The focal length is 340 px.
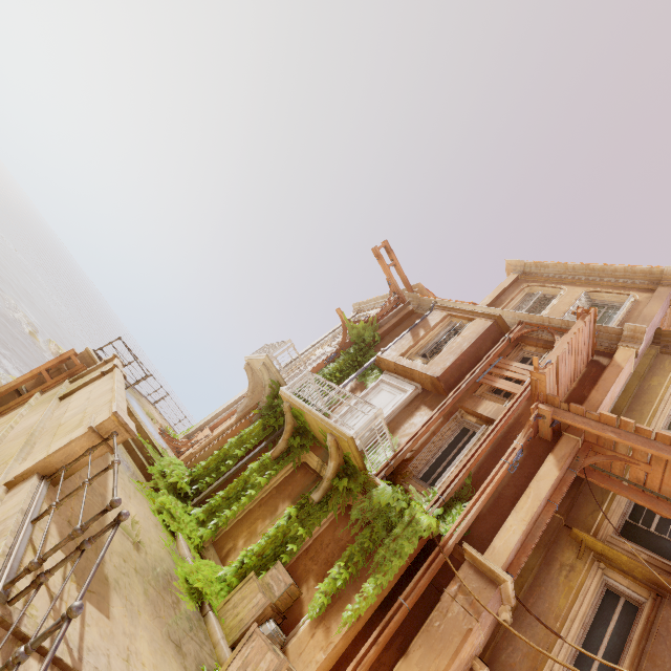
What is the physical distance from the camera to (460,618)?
19.8 feet

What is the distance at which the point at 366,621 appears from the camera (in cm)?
669

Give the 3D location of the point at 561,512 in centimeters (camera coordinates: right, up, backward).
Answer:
(572, -448, -850)

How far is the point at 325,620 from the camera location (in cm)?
667

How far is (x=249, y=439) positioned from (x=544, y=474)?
8.79m

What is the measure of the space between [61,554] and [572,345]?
36.6 feet

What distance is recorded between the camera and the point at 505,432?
925 centimetres

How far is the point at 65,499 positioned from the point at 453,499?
7.62 m

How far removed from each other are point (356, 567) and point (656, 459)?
6.84 m

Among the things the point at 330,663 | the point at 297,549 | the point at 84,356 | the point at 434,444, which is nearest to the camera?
the point at 330,663

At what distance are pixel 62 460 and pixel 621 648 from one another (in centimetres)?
1082

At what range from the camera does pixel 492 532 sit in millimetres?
7344

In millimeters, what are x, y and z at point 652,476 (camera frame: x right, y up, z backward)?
(7082, -3149, -7492)

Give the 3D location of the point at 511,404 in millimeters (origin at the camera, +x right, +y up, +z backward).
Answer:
(5005, -1957, -9562)

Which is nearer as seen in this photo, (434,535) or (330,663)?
(330,663)

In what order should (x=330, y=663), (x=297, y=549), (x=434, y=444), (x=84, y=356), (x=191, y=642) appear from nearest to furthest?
(x=191, y=642) < (x=330, y=663) < (x=297, y=549) < (x=434, y=444) < (x=84, y=356)

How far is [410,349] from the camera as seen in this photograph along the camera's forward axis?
13008 mm

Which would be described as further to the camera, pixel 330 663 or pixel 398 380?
pixel 398 380

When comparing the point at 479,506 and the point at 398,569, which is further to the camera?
the point at 479,506

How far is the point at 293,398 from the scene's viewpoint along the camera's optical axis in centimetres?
1031

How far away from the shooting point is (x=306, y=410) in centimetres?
970

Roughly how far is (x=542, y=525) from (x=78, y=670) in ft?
26.0

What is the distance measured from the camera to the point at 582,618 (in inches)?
281
